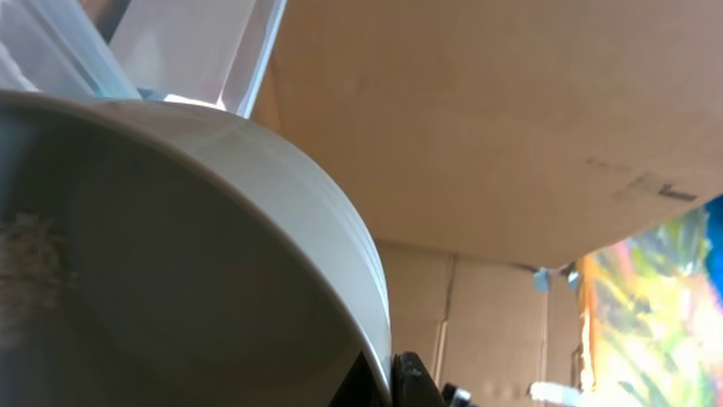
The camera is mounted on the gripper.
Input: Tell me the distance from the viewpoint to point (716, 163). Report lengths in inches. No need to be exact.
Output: 26
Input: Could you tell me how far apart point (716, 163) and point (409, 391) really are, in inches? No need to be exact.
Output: 31
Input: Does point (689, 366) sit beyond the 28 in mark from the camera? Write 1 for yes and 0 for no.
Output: 1
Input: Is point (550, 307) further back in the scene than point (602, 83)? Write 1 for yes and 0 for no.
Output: 1
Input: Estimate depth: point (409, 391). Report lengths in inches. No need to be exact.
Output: 3
